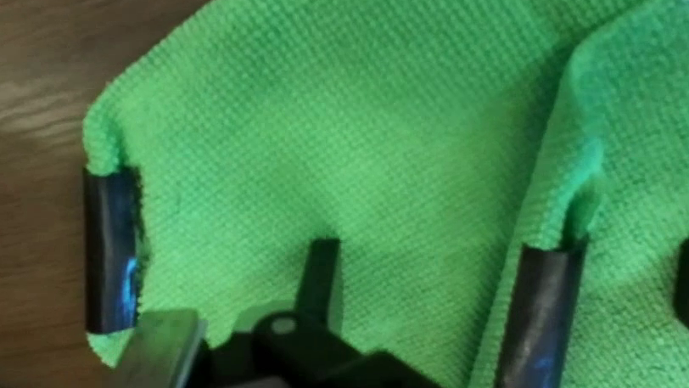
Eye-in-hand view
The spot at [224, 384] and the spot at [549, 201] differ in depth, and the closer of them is the spot at [224, 384].
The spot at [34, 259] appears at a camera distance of 183 millimeters.
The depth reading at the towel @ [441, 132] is 148 millimeters.
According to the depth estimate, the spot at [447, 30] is 136 millimeters from the camera.
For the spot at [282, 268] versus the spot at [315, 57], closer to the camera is the spot at [315, 57].
